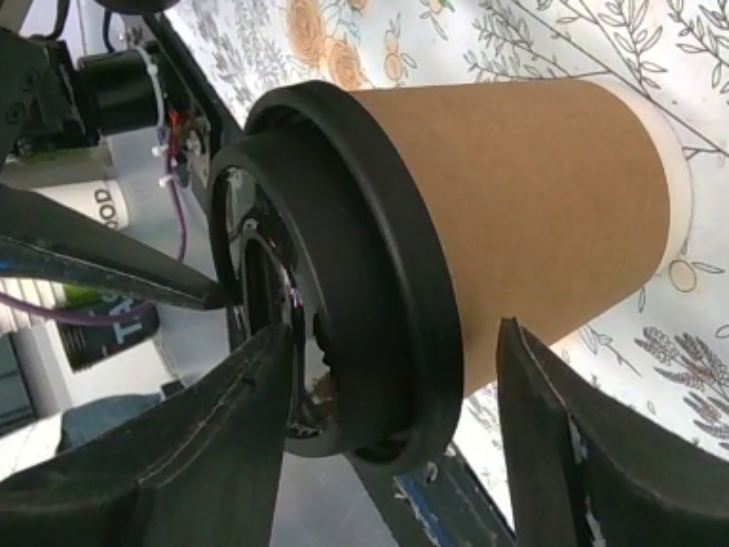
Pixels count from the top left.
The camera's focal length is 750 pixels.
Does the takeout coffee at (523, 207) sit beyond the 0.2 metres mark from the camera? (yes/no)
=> no
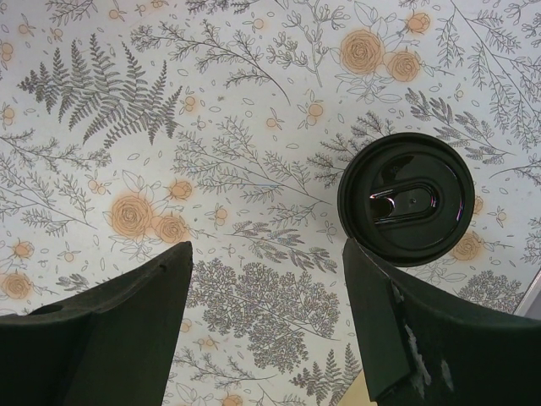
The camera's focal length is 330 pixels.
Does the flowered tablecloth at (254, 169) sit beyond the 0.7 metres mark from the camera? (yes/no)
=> no
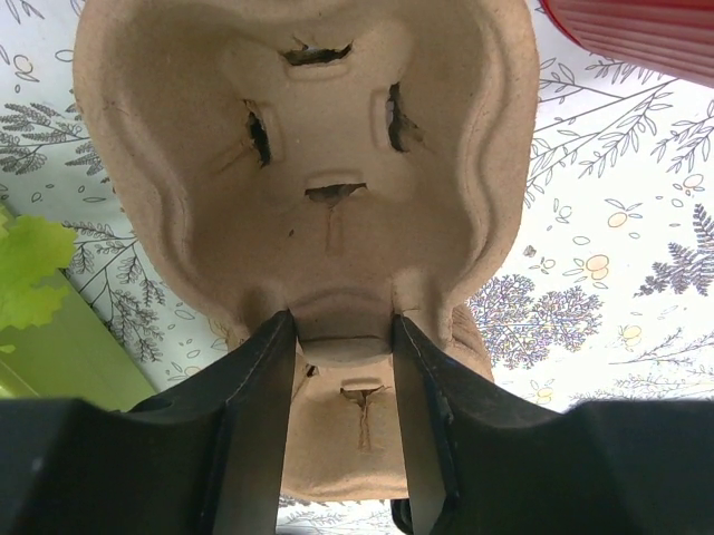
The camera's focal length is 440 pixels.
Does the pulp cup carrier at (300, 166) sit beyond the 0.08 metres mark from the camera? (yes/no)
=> yes
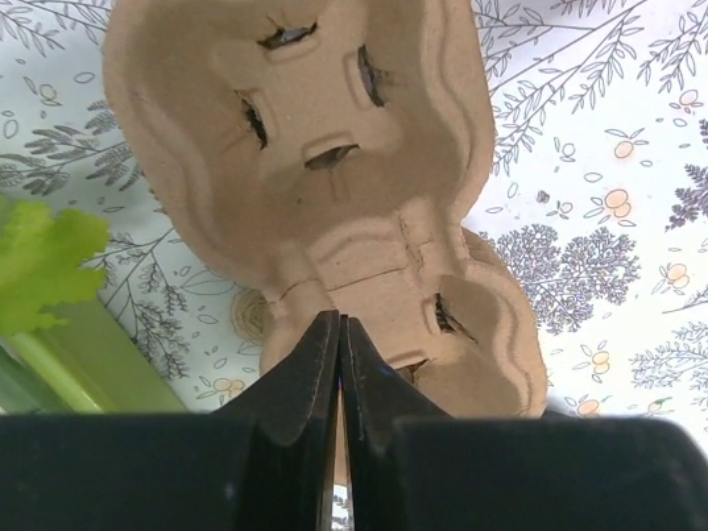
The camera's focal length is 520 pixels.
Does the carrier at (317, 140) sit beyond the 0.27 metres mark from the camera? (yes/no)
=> no
